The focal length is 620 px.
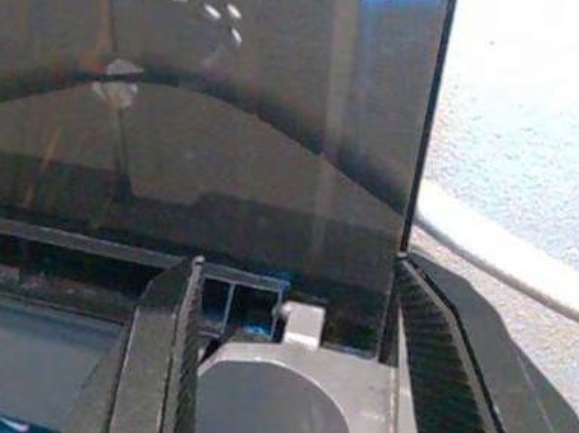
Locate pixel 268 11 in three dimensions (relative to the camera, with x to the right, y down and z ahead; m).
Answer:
(-0.007, -0.069, 0.203)

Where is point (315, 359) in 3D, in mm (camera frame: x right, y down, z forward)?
(8, 44, 193)

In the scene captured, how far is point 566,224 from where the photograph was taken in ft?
1.242

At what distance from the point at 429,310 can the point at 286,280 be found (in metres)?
0.133

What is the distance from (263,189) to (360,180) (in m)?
0.035

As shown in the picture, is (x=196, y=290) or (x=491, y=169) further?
(x=491, y=169)

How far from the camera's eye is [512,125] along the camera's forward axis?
0.364 meters

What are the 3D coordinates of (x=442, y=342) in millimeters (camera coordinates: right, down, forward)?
(22, 18, 90)

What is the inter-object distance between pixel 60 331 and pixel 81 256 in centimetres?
3.1

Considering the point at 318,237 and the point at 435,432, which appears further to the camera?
the point at 318,237

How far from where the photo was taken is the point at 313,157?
0.213 m

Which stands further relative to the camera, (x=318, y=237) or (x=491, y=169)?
(x=491, y=169)

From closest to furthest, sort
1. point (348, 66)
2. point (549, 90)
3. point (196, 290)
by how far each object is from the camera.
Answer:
point (196, 290)
point (348, 66)
point (549, 90)

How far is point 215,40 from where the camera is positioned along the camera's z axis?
209 mm

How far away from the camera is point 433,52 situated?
19.6 cm

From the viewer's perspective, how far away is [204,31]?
20.9cm

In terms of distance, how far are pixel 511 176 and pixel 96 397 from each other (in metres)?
0.341

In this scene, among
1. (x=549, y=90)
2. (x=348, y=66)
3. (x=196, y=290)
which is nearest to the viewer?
(x=196, y=290)

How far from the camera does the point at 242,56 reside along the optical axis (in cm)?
20.9

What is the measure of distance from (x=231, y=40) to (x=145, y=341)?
14.8cm

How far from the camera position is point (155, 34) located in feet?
0.701

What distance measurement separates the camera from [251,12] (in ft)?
0.670

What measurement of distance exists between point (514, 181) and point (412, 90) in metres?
0.199
